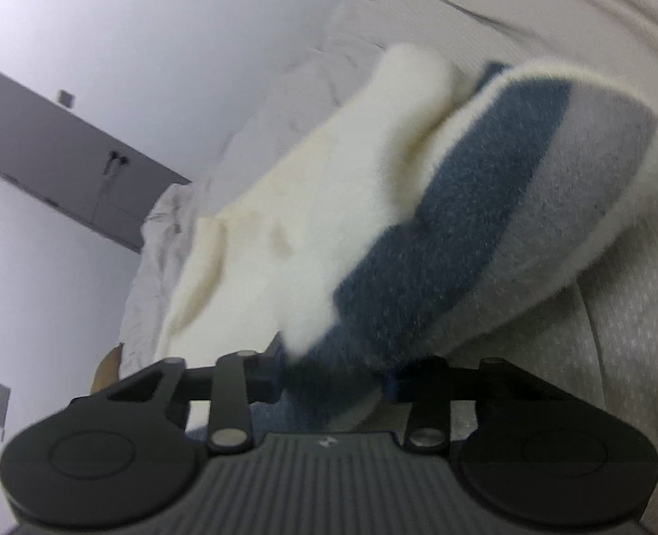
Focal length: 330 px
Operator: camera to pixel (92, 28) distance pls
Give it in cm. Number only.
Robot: 79.1
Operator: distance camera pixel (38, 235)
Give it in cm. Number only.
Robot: 156.4
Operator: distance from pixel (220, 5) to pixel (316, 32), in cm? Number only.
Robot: 34.3
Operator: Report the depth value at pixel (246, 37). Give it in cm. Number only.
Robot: 93.8
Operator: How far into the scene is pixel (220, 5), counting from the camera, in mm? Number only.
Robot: 826
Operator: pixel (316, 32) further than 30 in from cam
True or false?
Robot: True
